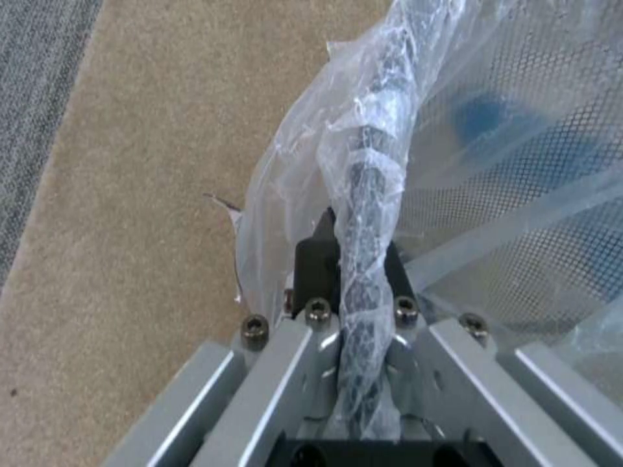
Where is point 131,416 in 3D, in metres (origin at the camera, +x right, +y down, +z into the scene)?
(-0.201, 0.153, 0.352)

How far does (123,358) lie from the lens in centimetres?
35.8

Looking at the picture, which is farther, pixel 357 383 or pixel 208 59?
pixel 208 59

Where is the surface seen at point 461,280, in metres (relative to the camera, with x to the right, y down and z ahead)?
(0.128, 0.028, 0.265)

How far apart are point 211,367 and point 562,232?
245mm

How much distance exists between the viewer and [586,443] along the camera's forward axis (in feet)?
0.210

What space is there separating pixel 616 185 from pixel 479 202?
0.261ft

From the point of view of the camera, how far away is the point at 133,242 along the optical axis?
37.5cm

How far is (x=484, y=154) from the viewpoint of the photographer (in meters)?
0.238

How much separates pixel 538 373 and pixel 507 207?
7.67 inches

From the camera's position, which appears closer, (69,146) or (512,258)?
(512,258)

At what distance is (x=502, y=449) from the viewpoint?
64 millimetres

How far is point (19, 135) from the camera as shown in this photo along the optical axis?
376 millimetres

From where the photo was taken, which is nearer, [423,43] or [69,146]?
[423,43]

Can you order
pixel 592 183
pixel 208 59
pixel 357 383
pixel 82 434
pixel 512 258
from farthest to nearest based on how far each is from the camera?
pixel 208 59 > pixel 82 434 > pixel 512 258 > pixel 592 183 > pixel 357 383

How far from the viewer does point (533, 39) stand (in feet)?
0.625

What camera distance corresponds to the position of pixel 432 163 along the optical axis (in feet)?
0.832

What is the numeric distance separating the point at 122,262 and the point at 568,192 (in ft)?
1.415

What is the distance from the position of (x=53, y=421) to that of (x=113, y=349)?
78 mm

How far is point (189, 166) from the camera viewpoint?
0.398 m

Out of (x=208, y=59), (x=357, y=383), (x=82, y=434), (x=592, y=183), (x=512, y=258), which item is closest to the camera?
(x=357, y=383)

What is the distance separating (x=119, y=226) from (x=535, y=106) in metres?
0.419

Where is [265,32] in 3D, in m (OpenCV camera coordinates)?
(-0.063, -0.215, 0.440)
